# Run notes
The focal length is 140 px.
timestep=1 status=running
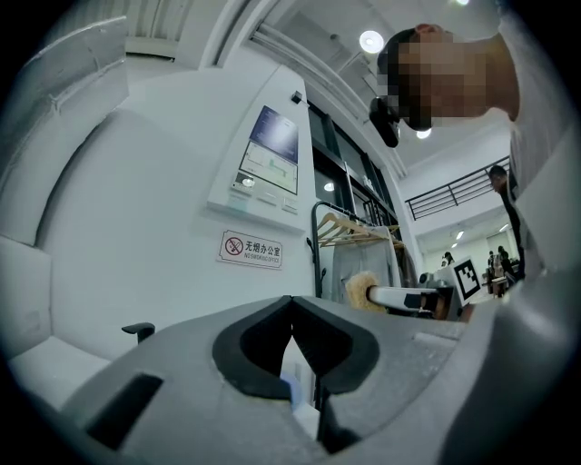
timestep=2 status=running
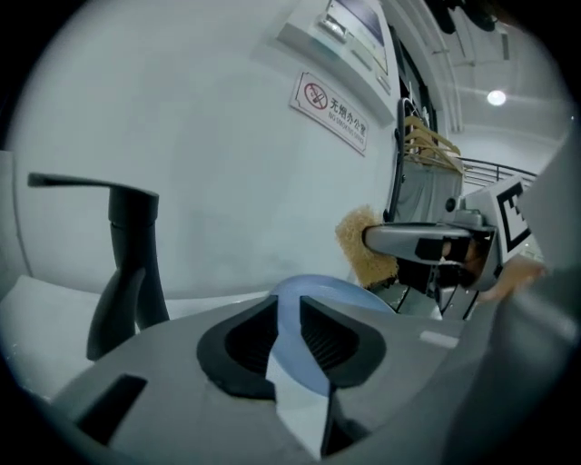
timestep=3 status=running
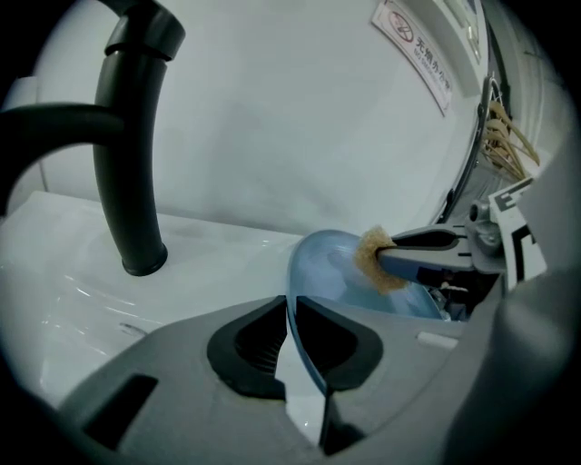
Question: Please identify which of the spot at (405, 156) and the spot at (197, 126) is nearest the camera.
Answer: The spot at (197, 126).

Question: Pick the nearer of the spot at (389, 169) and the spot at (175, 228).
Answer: The spot at (175, 228).

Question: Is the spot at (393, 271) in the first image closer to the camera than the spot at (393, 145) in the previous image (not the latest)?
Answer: No.

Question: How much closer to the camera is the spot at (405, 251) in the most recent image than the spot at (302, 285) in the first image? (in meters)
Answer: 0.459 m.

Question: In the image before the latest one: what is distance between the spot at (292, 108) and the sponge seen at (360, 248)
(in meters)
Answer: Around 0.271 m.

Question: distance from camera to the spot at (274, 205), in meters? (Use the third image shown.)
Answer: Around 0.200 m.

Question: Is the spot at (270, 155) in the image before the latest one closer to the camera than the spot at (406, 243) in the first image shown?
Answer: Yes.

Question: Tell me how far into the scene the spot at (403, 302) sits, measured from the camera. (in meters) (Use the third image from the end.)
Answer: Around 0.141 m.

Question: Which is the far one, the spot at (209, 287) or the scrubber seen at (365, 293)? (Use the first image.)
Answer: The spot at (209, 287).

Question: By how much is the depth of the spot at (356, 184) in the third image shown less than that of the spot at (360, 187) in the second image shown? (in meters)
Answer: 0.153 m.

